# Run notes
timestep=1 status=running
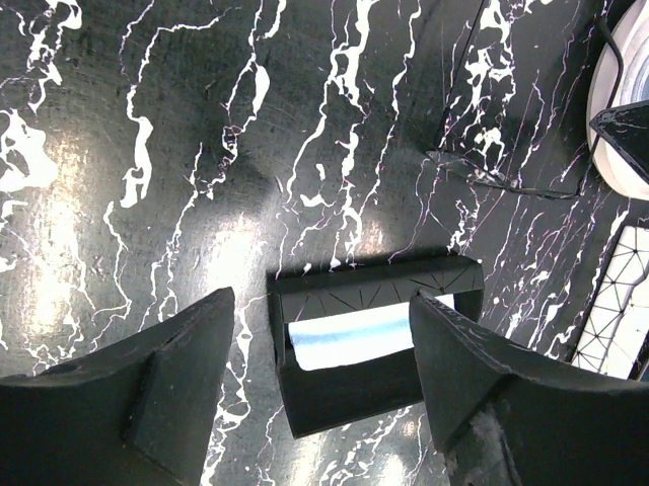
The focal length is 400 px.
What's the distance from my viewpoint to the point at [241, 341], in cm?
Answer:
28.1
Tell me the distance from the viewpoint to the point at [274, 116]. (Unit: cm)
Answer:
24.3
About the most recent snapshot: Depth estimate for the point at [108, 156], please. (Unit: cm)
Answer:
21.8
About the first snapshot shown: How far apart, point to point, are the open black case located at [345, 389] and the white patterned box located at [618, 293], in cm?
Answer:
29.9
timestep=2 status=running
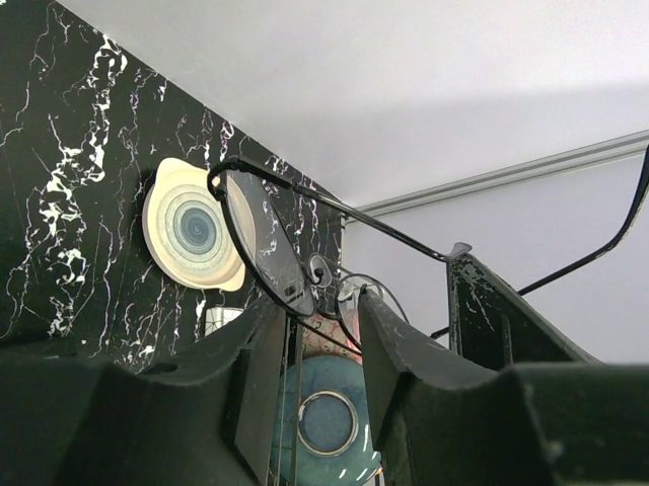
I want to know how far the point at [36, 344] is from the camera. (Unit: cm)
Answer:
41.5
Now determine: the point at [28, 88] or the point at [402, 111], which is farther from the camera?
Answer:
point at [402, 111]
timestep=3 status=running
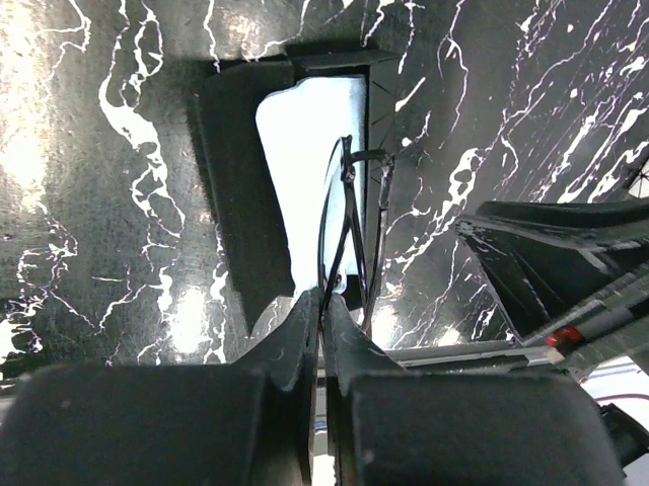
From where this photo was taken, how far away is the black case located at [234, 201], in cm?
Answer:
23.2
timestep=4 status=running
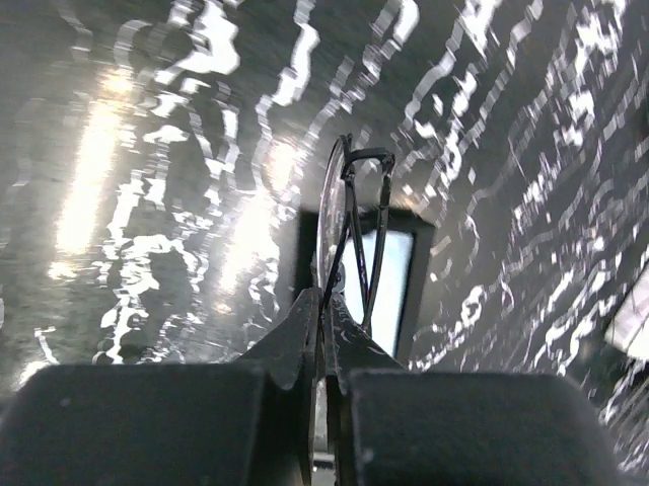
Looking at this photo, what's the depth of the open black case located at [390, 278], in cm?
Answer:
34.0
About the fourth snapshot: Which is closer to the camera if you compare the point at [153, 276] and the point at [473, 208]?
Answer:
point at [153, 276]
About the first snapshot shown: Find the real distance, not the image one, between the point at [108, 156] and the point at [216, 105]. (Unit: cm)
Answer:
6.7
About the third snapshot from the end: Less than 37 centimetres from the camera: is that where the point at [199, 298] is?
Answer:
No
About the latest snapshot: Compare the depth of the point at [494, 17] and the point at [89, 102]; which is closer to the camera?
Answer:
point at [89, 102]
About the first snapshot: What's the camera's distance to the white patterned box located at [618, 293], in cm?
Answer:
39.1
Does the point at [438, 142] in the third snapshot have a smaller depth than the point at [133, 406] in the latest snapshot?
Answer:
No
